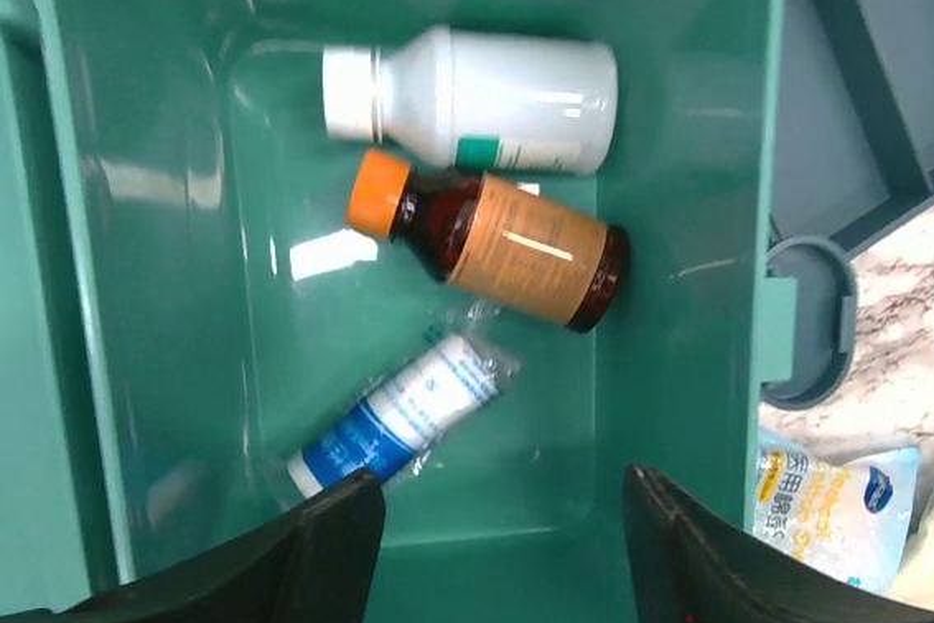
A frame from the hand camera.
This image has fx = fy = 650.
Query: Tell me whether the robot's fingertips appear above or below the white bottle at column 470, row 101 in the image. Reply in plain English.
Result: In the image, the robot's fingertips are below the white bottle at column 470, row 101.
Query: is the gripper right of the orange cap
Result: Yes.
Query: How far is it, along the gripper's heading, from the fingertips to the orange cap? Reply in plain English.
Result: 0.116 m along the approach axis.
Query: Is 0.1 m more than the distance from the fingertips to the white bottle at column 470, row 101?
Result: No.
